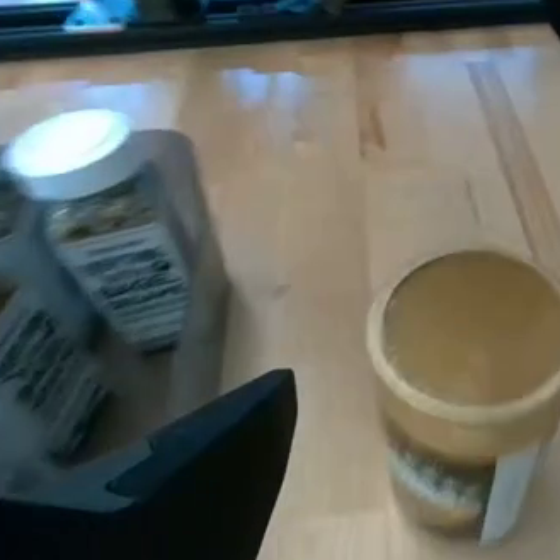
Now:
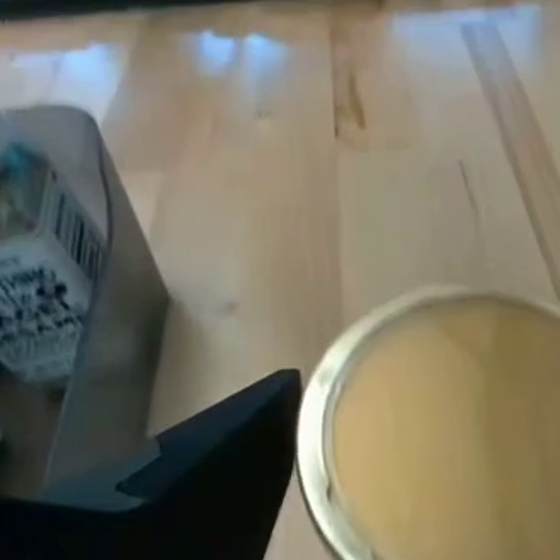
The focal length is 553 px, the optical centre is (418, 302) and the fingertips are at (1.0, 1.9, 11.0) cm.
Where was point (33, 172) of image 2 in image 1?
[156, 180]
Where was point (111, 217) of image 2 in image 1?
[199, 215]
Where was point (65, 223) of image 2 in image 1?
[171, 218]
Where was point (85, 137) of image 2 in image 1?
[185, 155]
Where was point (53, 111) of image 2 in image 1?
[159, 136]
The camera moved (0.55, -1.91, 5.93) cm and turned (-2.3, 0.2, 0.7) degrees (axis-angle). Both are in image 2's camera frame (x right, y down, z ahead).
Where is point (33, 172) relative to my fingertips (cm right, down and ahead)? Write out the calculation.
Same point in image 1: (156, 180)
Lens distortion: small
With the camera's turn undone = (156, 180) rotated by (2.3, -0.2, -0.7) degrees = (149, 160)
Disparity in x = 149 - 33 = 116 px
Pixels from centre = 149 - 418 = -269 px
Depth = (focal length * move right - pixels from centre * move ahead) / disparity = (553 * 0.55 - (-269) * 5.93) / 116 = (304.15 - (-1595.17)) / 116 = 1899.32 / 116 = 16.4 cm
Right of the camera ≈ -11.6 cm
Down from the camera ≈ -3.9 cm
From the fingertips = (right, down, depth) - fingertips = (-11.6, -3.9, 16.4) - (1.0, 1.9, 11.0) = (-12.6, -5.8, 5.4) cm
Between the fingers? no
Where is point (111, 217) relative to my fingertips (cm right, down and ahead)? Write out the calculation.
Same point in image 1: (199, 215)
Lens distortion: small
With the camera's turn undone = (199, 215) rotated by (2.3, -0.2, -0.7) degrees = (194, 195)
Disparity in x = 194 - 111 = 83 px
Pixels from centre = 194 - 418 = -224 px
Depth = (focal length * move right - pixels from centre * move ahead) / disparity = (553 * 0.55 - (-224) * 5.93) / 83 = (304.15 - (-1328.32)) / 83 = 1632.47 / 83 = 19.7 cm
Right of the camera = (x - centre x) * depth / focal length = (111 - 418) * 19.7 / 553 = -10.9 cm
Down from the camera = (y - centre y) * depth / focal length = (217 - 302) * 19.7 / 553 = -3.0 cm
From the fingertips = (right, down, depth) - fingertips = (-10.9, -3.0, 19.7) - (1.0, 1.9, 11.0) = (-11.9, -4.9, 8.7) cm
Between the fingers? no
